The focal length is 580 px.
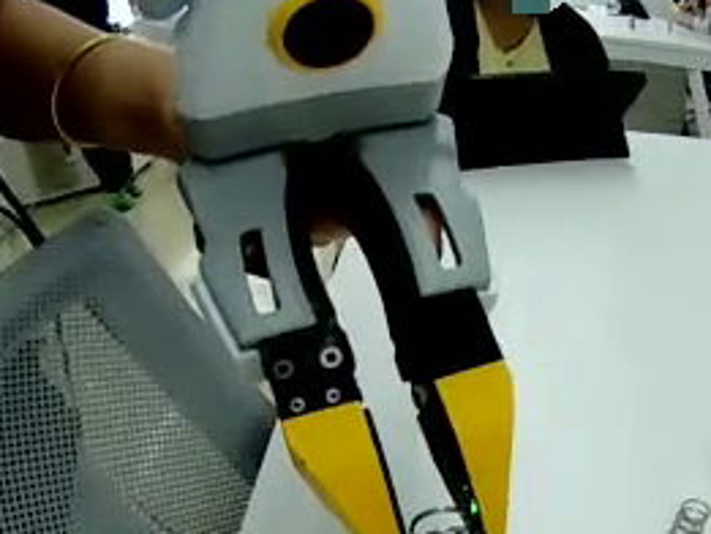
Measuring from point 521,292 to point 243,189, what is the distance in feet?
1.01

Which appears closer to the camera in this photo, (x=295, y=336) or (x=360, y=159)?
(x=295, y=336)

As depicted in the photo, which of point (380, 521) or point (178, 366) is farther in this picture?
point (178, 366)

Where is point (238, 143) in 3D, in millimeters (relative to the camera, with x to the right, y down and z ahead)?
(-34, -37, 162)

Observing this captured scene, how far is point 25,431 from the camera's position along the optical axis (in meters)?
0.24

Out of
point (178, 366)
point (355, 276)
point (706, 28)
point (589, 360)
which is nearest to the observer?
point (178, 366)

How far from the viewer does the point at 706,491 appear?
0.791 ft

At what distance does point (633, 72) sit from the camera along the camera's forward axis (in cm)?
60.1

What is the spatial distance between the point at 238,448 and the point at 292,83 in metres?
0.25

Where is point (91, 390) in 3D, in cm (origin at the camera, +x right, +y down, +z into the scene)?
(-14.6, 5.8, 28.4)

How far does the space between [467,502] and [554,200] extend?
0.49m

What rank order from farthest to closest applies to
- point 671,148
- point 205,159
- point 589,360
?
point 671,148
point 589,360
point 205,159

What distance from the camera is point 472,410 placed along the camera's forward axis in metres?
0.14

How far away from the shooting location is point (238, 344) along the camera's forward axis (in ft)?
0.47

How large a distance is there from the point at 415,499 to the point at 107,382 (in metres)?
0.18

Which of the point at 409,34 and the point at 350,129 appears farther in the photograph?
the point at 350,129

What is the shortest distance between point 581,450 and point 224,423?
0.685ft

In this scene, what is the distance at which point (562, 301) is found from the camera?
0.41 meters

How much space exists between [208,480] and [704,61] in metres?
2.29

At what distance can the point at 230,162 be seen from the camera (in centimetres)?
16.8

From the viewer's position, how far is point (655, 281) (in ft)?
1.37

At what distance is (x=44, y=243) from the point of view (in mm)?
273

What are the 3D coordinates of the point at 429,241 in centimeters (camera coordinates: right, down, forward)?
(2.0, -0.7, 15.9)
